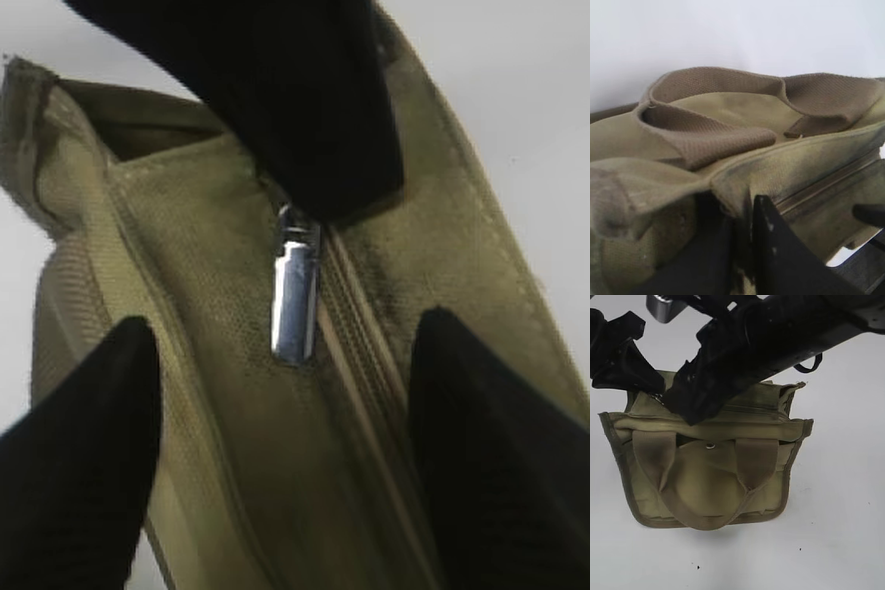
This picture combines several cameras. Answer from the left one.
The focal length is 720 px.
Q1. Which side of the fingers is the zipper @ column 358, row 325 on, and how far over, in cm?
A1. Right by 1.4 centimetres.

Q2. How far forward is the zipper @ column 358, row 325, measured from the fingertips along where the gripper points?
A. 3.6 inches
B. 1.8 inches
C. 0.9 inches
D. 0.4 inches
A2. C

